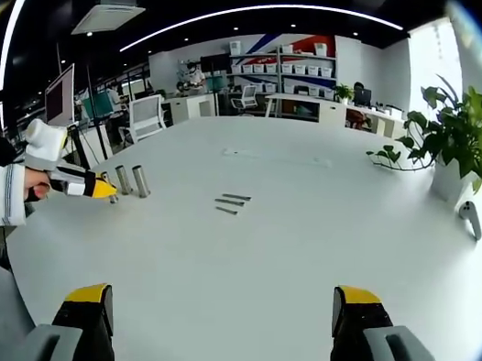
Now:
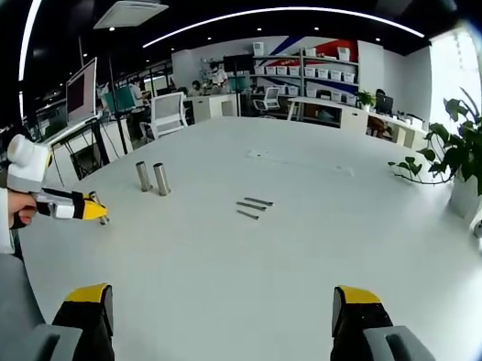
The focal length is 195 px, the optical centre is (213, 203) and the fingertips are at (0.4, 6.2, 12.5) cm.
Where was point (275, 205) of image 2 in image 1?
[253, 200]
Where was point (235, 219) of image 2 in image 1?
[215, 217]
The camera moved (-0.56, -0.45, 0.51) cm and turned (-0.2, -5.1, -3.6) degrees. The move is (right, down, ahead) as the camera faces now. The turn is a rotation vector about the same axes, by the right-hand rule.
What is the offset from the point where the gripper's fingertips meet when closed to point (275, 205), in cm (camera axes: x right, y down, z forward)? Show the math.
Match in image 1: (253, 200)
Lens distortion: small
With the camera's turn undone = (253, 200) rotated by (0.2, 5.1, 3.6) degrees = (272, 202)
Disparity in x = 272 - 275 = -3 px, too small to triangulate
Depth ≈ 32.0 cm
Right of the camera ≈ 10.5 cm
Down from the camera ≈ 0.4 cm
Offset = (right, down, depth) - fingertips = (10.5, 0.4, 32.0) - (0.4, 6.2, 12.5) = (10.1, -5.8, 19.5) cm
If I closed now, would that point be between the fingertips? no
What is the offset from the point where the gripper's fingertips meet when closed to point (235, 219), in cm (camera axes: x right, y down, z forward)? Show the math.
Match in image 1: (215, 217)
Lens distortion: small
With the camera's turn undone = (215, 217) rotated by (0.2, 5.1, 3.6) degrees = (232, 217)
Disparity in x = 232 - 235 = -3 px, too small to triangulate
Depth ≈ 30.1 cm
Right of the camera = (x - centre x) · depth / focal length = (235 - 213) · 30.1 / 195 = 3.4 cm
Down from the camera = (y - centre y) · depth / focal length = (219 - 203) · 30.1 / 195 = 2.5 cm
Offset = (right, down, depth) - fingertips = (3.4, 2.5, 30.1) - (0.4, 6.2, 12.5) = (3.0, -3.7, 17.6) cm
If I closed now, would that point be between the fingertips? no
